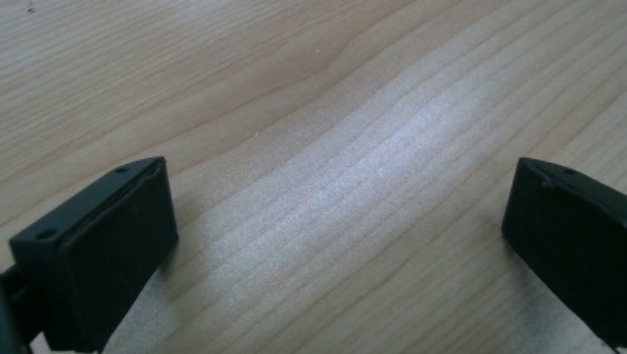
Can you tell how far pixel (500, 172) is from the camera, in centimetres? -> 10 centimetres or so.
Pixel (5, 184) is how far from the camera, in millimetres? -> Somewhere near 103 millimetres.
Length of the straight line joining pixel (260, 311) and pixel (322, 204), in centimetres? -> My estimate is 3 centimetres.
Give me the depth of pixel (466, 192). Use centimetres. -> The camera is 10 centimetres from pixel (466, 192).
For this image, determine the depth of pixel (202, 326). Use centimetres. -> Maybe 9 centimetres.
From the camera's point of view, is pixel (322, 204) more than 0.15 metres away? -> no
